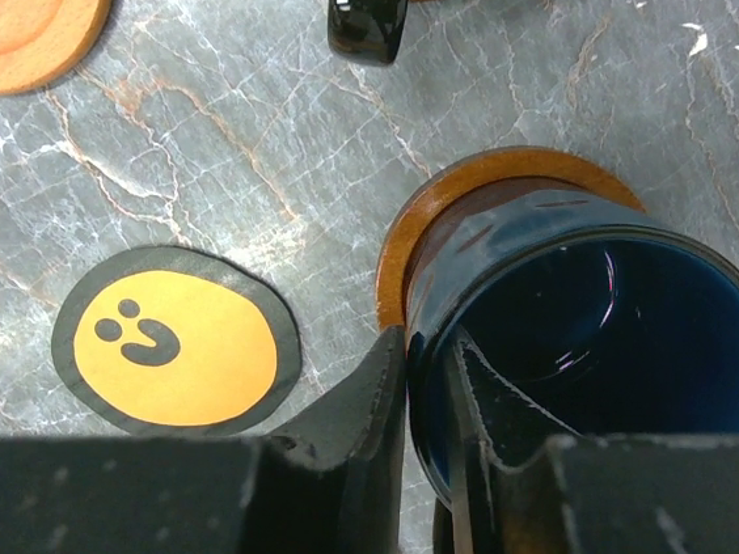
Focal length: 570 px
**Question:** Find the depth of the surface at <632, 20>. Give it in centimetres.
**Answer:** 18.5 cm

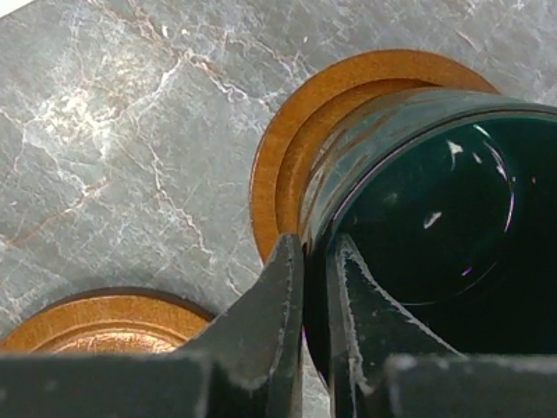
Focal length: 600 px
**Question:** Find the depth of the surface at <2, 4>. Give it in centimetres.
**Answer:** 21.2 cm

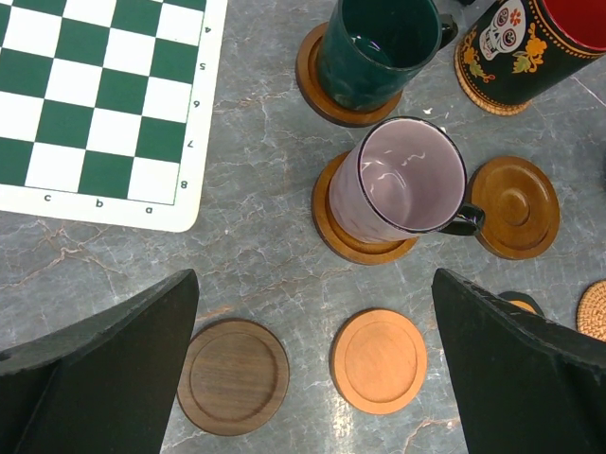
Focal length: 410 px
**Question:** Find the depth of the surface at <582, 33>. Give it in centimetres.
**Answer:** 38.0 cm

